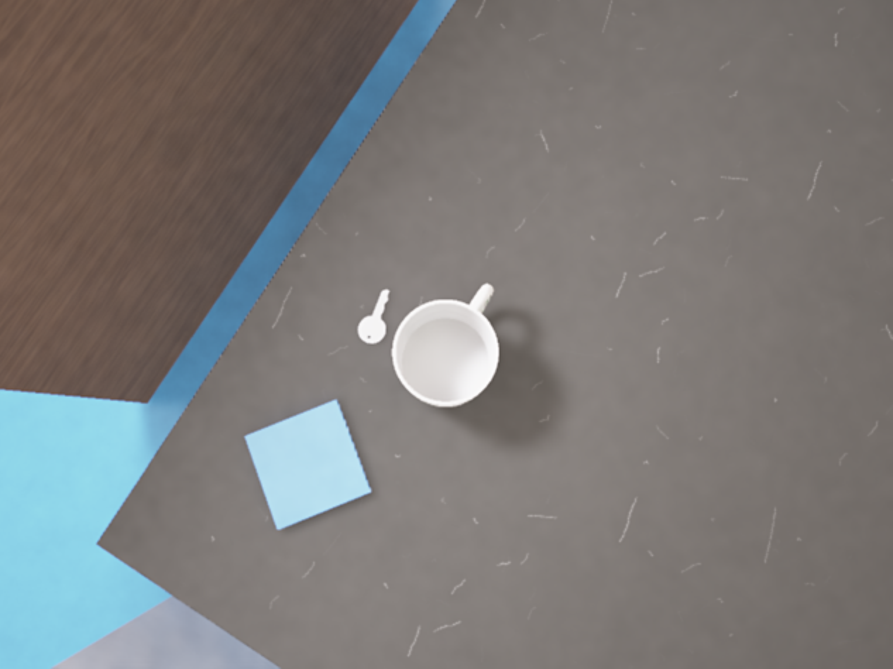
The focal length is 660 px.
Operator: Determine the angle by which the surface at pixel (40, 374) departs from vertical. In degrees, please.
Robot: 0°
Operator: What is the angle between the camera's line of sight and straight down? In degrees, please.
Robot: 8°
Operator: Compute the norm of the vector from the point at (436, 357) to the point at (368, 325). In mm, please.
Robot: 72 mm
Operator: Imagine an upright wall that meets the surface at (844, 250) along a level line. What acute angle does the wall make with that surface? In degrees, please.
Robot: 90°
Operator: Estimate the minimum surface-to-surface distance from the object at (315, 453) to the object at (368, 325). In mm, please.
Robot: 62 mm
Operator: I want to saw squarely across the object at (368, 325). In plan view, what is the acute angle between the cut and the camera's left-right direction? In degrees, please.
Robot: 4°
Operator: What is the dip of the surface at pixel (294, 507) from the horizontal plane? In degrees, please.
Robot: 0°
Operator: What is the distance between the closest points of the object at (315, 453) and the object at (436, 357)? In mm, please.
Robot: 66 mm
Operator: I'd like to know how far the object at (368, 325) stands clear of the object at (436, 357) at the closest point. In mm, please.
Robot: 21 mm
